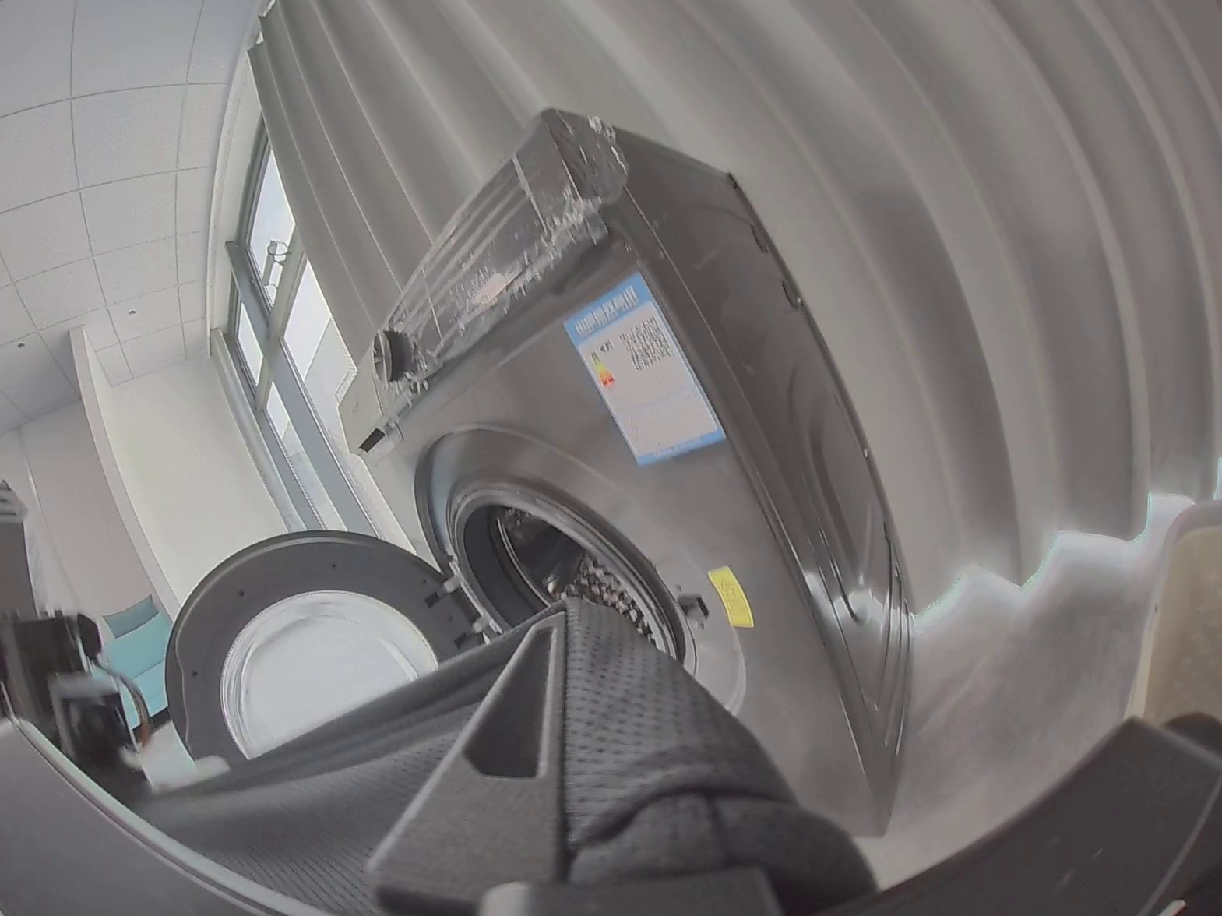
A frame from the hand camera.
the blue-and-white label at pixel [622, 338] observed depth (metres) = 0.25
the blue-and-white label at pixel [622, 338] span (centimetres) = 11
